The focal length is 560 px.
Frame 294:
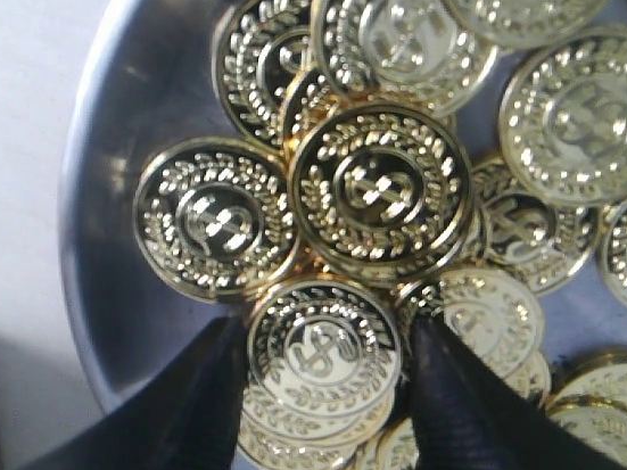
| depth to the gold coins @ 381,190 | 11 centimetres |
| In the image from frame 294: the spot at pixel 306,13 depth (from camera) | 10 centimetres |
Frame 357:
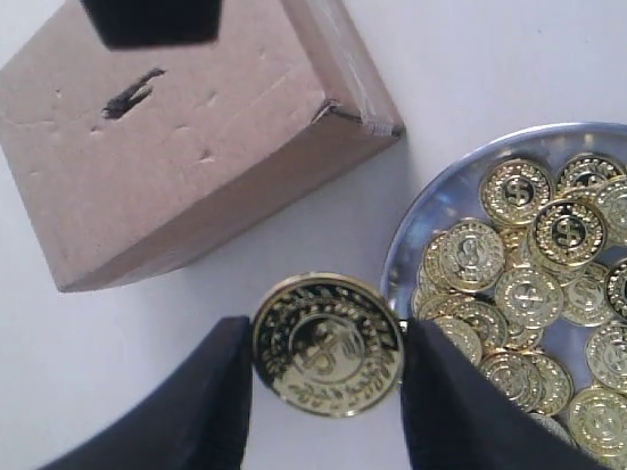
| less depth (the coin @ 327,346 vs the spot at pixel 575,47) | the coin @ 327,346 |
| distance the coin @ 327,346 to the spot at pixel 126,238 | 19 centimetres |
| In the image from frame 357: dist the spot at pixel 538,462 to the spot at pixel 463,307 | 25 centimetres |
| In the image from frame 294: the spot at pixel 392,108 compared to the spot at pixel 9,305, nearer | the spot at pixel 392,108 |
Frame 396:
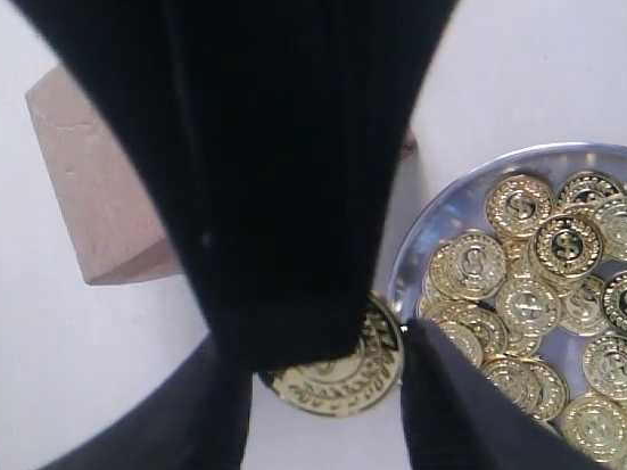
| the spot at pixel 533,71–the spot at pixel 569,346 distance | 15 centimetres |
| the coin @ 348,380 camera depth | 12 centimetres |
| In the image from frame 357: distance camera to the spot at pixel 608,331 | 28 centimetres |
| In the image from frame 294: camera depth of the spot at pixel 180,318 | 13 centimetres |
